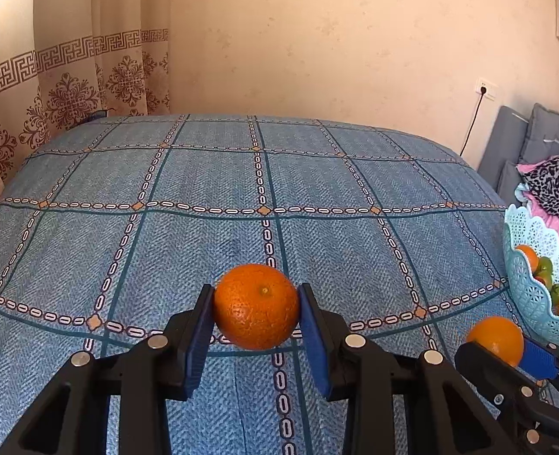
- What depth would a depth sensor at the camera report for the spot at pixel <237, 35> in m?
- Around 0.810 meters.
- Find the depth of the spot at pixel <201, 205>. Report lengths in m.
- Around 0.252 meters.
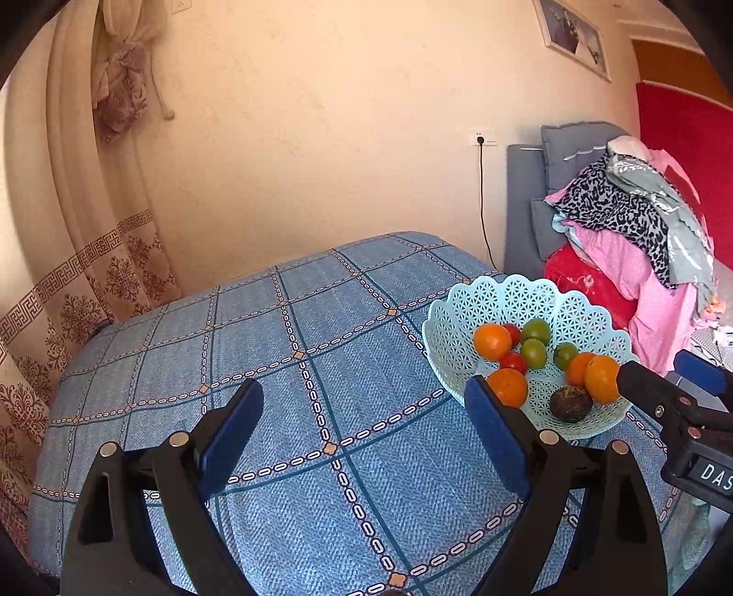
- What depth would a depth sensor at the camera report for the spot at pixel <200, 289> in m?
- Around 1.075 meters.
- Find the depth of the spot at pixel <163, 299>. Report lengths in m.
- Around 0.957 meters.
